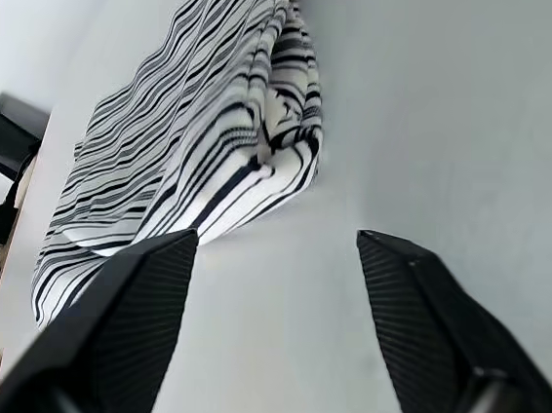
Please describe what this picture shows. The picture shows a crumpled black-and-white striped fabric on a pale surface, with two black, ridged gripper fingers in the foreground.
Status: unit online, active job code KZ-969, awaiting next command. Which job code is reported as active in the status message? The active job code is KZ-969.
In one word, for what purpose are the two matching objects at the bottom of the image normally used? Grasping
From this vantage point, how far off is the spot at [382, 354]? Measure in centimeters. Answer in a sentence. The distance between the lens and the spot at [382, 354] is 8.8 centimeters.
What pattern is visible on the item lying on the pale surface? The item has dark, wavy stripes on a white background.
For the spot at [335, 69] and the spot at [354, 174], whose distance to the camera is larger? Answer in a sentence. Comparing the spot at [335, 69] with the spot at [354, 174], the object at greater depth is the spot at [335, 69].
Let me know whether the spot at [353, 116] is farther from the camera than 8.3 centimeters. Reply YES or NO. YES
